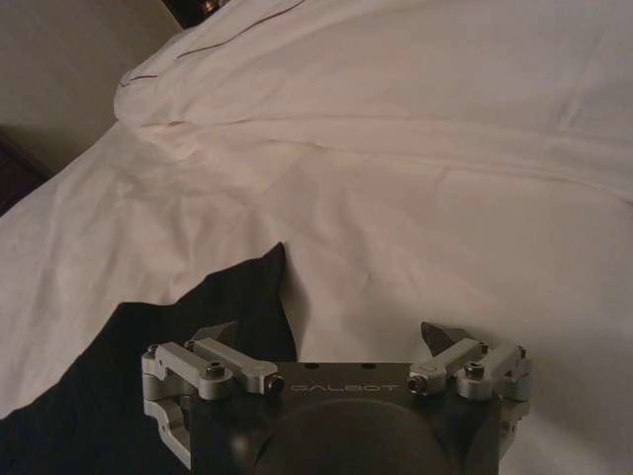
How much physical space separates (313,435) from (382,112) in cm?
24.7

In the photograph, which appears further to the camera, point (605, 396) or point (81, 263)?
point (81, 263)

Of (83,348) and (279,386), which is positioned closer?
(279,386)

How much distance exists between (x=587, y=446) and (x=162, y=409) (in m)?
0.17

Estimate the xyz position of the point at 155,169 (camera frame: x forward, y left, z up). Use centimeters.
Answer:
(69.6, 28.3, 12.9)

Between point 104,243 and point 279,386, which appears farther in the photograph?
point 104,243

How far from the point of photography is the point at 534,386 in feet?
0.56

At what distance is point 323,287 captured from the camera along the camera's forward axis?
0.878 feet

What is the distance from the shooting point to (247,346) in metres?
0.26

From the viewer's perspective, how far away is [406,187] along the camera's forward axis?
0.917ft

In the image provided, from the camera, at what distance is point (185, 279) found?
0.38 m

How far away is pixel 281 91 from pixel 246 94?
0.08 metres

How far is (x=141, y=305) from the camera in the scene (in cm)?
34.0

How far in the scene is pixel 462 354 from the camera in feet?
0.45

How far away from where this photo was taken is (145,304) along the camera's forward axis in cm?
34.2

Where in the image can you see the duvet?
(446, 227)

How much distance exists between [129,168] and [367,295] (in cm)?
66.3

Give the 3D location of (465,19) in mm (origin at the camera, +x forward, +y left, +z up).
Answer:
(256, -102, 148)
